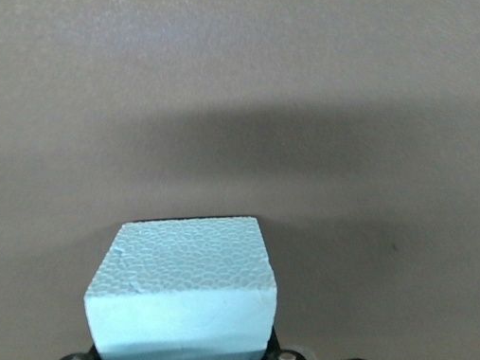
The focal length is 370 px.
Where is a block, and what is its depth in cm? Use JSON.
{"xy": [180, 296], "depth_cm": 11.1}
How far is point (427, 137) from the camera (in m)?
0.154
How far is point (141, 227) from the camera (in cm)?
15.7
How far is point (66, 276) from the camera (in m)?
0.175
